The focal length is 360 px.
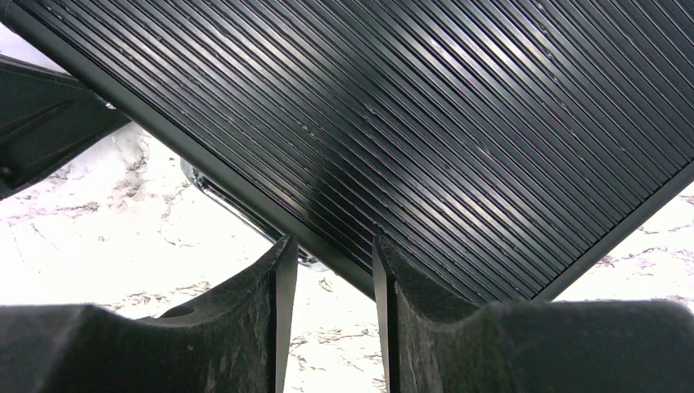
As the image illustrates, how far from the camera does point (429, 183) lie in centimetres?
16.6

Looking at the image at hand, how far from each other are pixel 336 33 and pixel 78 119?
0.490 ft

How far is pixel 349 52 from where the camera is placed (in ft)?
0.492

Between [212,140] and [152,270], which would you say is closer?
[212,140]

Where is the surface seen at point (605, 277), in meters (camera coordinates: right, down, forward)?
(0.181, 0.056, 0.247)

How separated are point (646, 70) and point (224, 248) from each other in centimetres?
25.4

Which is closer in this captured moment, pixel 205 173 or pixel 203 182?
pixel 205 173

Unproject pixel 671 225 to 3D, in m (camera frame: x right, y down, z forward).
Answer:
(0.215, 0.018, 0.234)

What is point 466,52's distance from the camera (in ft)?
0.489

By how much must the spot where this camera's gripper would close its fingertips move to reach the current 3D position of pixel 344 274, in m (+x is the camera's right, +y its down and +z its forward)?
(0.003, 0.020, 0.033)

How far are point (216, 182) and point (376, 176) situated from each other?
7.8 centimetres

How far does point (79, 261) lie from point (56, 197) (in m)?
0.050

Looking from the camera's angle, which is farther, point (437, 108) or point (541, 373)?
point (437, 108)

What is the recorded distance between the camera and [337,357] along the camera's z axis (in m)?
0.277

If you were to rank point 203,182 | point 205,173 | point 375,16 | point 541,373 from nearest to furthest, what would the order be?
point 541,373
point 375,16
point 205,173
point 203,182

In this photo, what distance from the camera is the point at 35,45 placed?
154 millimetres

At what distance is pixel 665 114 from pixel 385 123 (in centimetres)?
12.2

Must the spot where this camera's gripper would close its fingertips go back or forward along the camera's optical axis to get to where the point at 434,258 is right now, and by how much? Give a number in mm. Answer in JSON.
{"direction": "forward", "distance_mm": 29}

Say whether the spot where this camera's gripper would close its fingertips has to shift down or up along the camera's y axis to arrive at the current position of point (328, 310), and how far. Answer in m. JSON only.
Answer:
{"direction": "down", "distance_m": 0.064}

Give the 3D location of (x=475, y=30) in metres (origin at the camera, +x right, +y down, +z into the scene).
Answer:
(0.053, -0.070, 0.146)

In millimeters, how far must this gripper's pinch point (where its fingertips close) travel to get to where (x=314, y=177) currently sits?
36

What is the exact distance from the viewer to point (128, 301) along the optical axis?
268mm

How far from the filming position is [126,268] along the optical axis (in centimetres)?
26.0

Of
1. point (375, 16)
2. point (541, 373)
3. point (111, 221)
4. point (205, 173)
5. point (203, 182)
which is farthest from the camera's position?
point (111, 221)

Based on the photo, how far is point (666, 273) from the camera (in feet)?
0.802

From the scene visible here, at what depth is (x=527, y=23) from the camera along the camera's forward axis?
14.4cm

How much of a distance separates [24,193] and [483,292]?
0.306 metres
